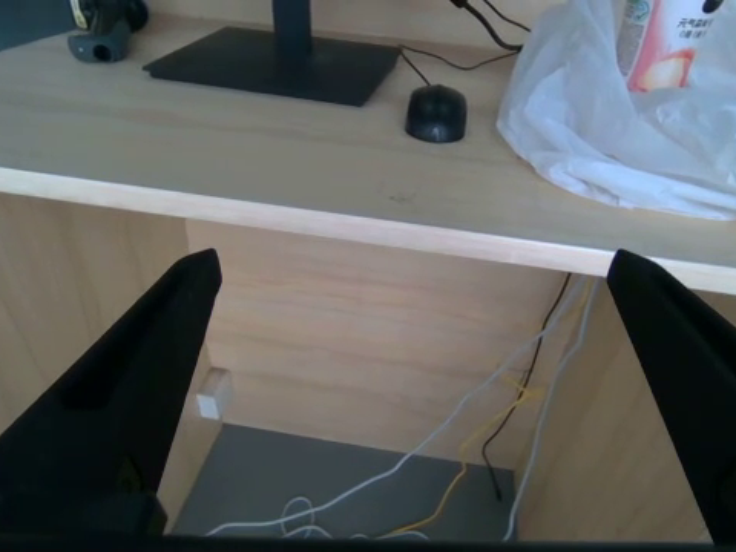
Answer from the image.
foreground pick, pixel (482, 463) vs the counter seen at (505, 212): The counter seen at (505, 212)
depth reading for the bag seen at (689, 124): 11.3 in
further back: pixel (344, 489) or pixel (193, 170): Pixel (344, 489)
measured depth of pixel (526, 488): 39.7 in
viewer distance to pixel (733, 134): 10.5 in
